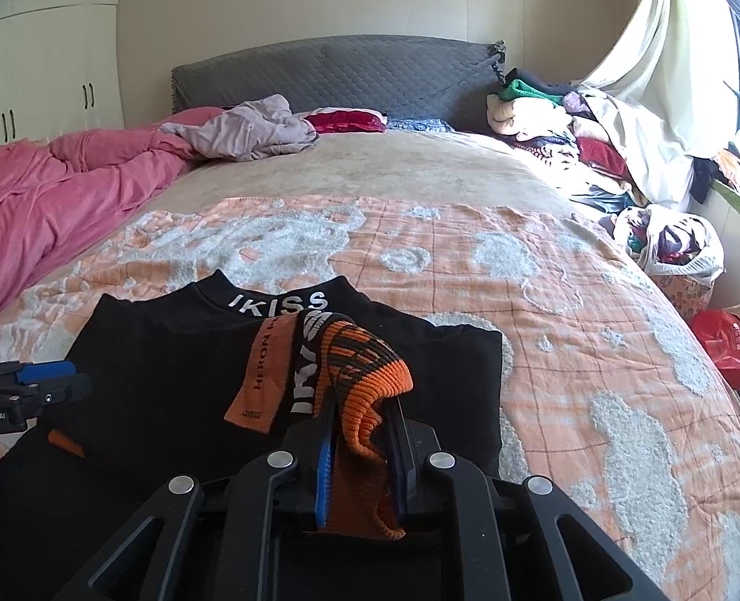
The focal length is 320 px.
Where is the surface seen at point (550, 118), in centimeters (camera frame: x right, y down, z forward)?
(86.2, -87.5, 118.2)

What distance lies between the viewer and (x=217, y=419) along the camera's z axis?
6.96 inches

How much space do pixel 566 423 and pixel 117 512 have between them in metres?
0.31

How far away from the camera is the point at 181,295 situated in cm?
28.9

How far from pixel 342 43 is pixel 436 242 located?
1.85 m

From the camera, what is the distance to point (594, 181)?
1.17 m

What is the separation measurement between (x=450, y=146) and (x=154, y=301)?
3.807ft

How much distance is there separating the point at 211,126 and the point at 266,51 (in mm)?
1173

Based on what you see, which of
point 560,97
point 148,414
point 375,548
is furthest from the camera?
point 560,97

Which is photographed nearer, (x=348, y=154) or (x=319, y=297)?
(x=319, y=297)

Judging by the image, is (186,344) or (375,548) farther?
(186,344)

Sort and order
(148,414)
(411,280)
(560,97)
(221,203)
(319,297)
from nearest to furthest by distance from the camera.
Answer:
1. (148,414)
2. (319,297)
3. (411,280)
4. (221,203)
5. (560,97)

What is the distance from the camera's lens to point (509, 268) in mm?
370

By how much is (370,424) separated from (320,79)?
6.753 ft

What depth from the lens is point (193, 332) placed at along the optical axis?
0.798ft

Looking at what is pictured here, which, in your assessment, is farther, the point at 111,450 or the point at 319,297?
the point at 319,297

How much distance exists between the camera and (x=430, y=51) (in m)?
1.47

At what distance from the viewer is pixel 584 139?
114.1 centimetres

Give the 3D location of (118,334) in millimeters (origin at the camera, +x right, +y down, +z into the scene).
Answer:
(-230, 28, 229)

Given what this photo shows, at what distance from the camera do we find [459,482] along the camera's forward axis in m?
0.06

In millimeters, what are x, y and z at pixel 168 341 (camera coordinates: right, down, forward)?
(-169, 33, 232)

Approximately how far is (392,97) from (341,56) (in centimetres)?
42.1

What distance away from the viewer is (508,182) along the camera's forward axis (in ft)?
2.35
